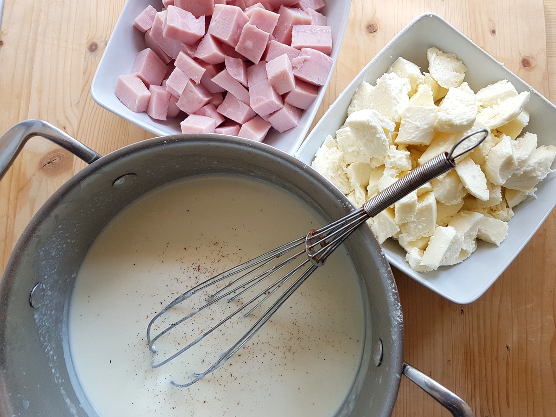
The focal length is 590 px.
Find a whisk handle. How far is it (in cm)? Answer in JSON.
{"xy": [419, 177], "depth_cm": 28.5}
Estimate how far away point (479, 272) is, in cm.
40.5
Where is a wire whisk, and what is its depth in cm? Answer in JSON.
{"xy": [274, 273], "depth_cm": 44.1}
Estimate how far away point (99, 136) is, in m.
0.46
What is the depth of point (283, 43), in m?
0.44
